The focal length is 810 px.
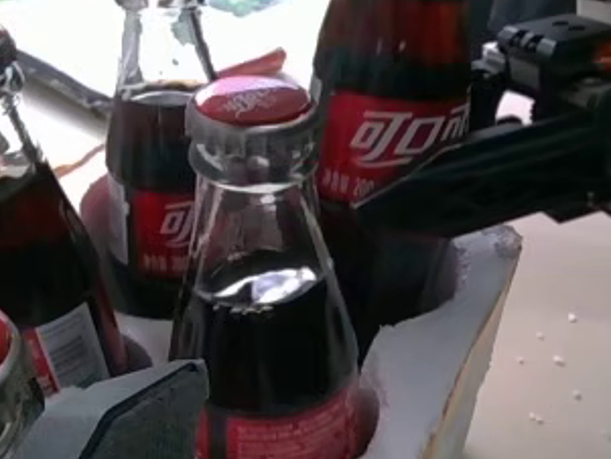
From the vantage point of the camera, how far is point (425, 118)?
0.745ft

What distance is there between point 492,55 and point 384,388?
131mm

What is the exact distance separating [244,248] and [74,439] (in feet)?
0.362

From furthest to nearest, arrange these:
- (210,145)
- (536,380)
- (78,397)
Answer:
(536,380)
(210,145)
(78,397)

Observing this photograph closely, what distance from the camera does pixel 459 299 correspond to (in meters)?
0.243

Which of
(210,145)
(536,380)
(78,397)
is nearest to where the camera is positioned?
(78,397)

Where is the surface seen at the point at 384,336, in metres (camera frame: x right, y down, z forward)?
(0.023, 0.031, 0.232)

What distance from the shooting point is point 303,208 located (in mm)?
188

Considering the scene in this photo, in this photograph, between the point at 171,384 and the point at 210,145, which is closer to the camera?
the point at 171,384

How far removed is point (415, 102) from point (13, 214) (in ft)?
0.361

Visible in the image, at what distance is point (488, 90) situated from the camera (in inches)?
11.06

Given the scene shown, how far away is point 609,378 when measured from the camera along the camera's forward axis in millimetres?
358

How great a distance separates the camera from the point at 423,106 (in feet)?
0.741

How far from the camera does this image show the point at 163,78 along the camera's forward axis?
0.900 ft

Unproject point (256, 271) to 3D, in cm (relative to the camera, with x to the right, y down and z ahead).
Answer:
(-1.1, 1.0, 18.6)

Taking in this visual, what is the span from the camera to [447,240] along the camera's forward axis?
0.250 meters

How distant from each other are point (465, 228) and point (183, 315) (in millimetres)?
90

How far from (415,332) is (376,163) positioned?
50mm

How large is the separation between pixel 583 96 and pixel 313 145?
3.98 inches

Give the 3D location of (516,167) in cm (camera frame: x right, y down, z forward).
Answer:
(6.1, -1.8, 23.0)

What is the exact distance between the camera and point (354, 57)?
227 millimetres

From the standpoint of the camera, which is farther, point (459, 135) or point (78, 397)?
point (459, 135)
